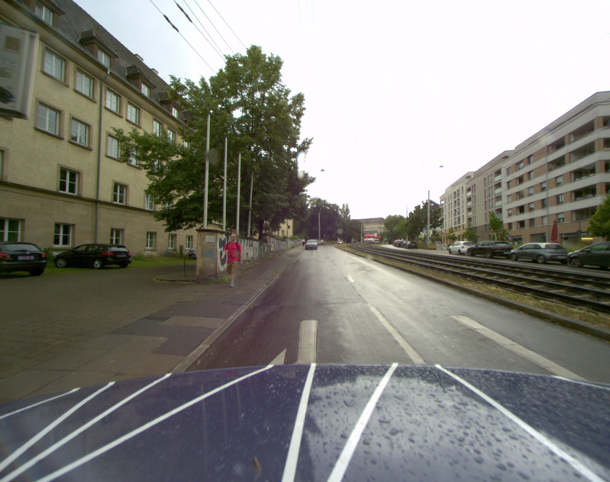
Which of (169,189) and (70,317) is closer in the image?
(70,317)

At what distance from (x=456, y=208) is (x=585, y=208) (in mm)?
46910

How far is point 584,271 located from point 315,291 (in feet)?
53.7

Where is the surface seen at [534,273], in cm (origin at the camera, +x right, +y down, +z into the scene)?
(1133, 159, 1141)

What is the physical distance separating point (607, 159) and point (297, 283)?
4563 cm

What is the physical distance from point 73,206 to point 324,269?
61.1 ft

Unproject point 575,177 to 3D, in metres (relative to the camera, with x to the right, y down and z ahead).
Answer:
(39.83, -9.40, 33.97)

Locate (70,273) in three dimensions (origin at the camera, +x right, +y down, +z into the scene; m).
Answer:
(-12.62, 1.76, 13.56)

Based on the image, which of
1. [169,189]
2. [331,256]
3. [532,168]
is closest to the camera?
[169,189]

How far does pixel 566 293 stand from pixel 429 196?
41.4 meters

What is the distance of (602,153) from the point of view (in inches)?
1167

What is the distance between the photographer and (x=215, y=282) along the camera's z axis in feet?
28.6

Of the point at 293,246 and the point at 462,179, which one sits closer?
the point at 293,246

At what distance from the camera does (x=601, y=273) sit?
12.4 m

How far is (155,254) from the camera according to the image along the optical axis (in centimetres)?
2495

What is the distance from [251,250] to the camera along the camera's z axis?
13.7m

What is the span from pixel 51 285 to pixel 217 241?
671cm

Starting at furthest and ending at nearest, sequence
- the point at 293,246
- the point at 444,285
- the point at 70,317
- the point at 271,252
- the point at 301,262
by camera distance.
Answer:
the point at 293,246 > the point at 271,252 > the point at 301,262 > the point at 444,285 > the point at 70,317

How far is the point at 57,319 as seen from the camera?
5.27m

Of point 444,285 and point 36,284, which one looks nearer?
point 444,285

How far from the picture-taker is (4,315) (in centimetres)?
556

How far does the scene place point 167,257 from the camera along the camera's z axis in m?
25.8

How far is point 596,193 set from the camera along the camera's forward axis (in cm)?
2996
